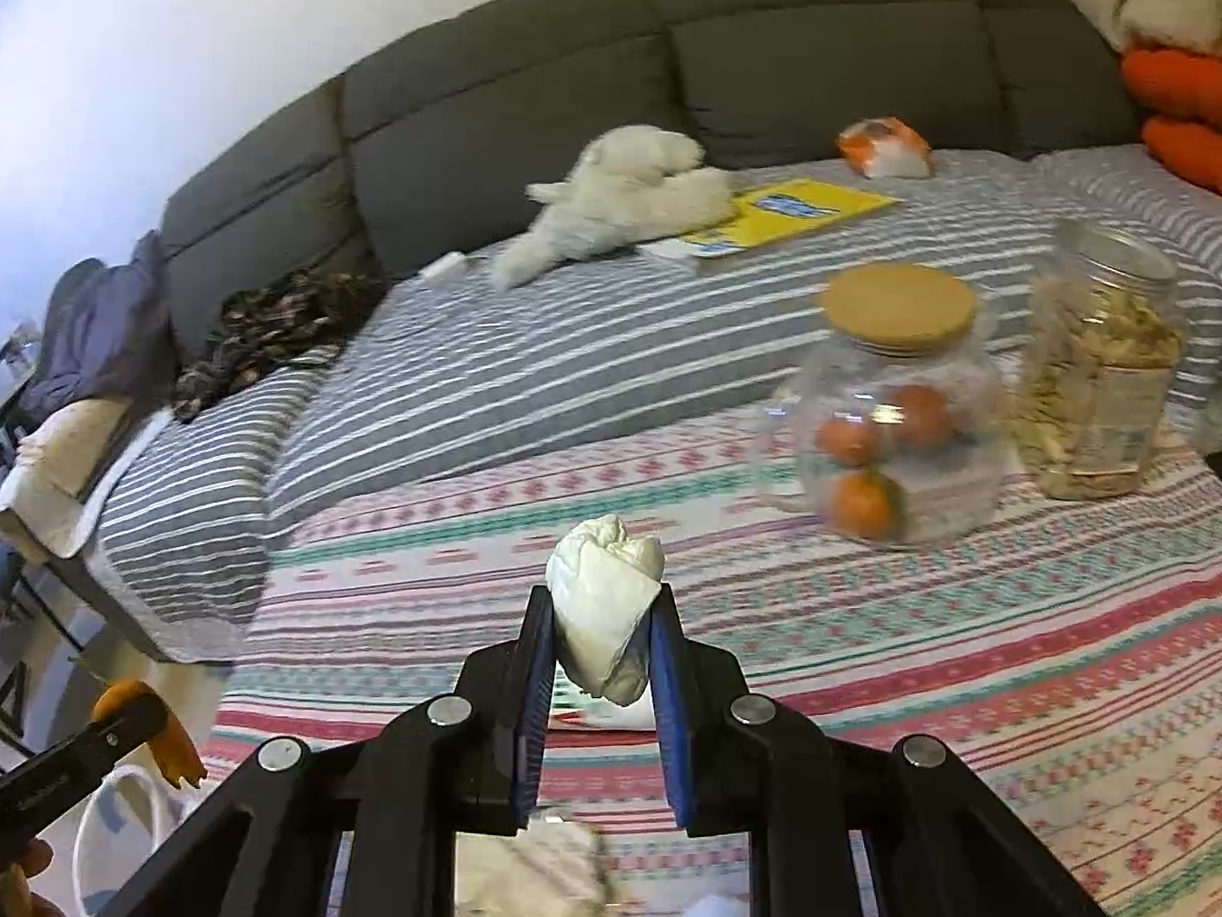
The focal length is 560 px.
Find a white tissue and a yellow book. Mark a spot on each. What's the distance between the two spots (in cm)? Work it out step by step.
White tissue: pixel (604, 578), depth: about 11.1 cm
Yellow book: pixel (776, 213), depth: about 53.3 cm
Difference in the image plane: about 34.7 cm
Depth difference = 53.3 - 11.1 = 42.2 cm
Total distance = sqrt(difference in the image plane^2 + depth difference^2) = sqrt(34.7^2 + 42.2^2) = 54.6 cm
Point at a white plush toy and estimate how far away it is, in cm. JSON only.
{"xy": [640, 184], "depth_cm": 56.1}
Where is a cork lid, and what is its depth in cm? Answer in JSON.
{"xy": [892, 307], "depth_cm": 23.9}
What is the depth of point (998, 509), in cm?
27.2
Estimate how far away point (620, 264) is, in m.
0.56
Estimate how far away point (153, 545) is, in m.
0.58
